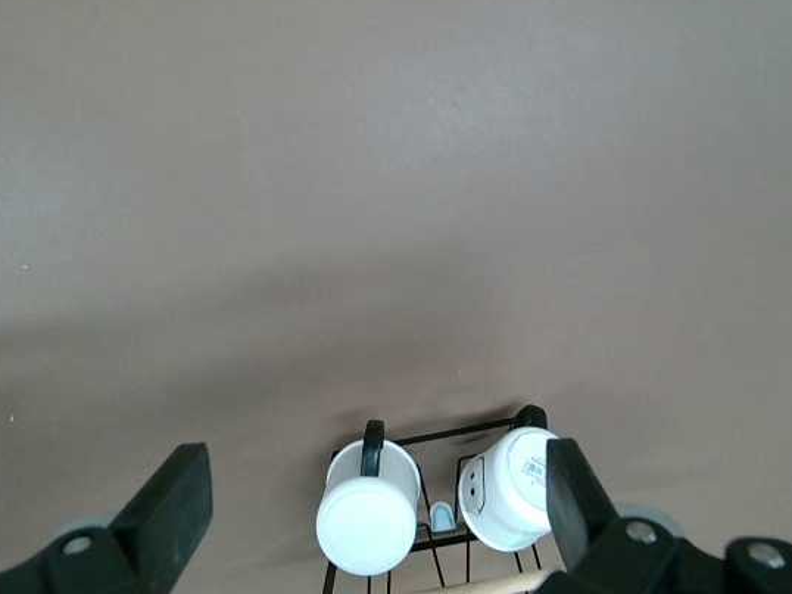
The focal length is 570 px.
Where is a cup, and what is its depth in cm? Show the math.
Position in the image: (365, 521)
Opposite edges: (325, 487), (415, 509)
Apparent size = sqrt((415 - 325)^2 + (509 - 487)^2) = 93 px
Physical size: about 7.9 cm
Distance from the camera = focal length * physical size / apparent size = 570 * 7.9 / 93 = 48.4 cm
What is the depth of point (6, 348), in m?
0.611
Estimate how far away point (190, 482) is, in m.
0.136
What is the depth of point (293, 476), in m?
0.639
